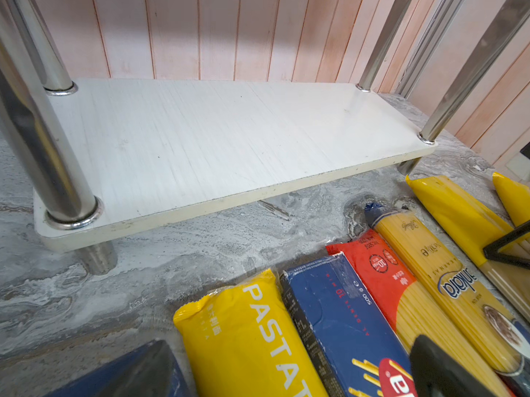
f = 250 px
In the pointing direction, the distance still to close between the jaws and the spaghetti box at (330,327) is 71mm.
To grasp the spaghetti box, the jaws have to slide right.
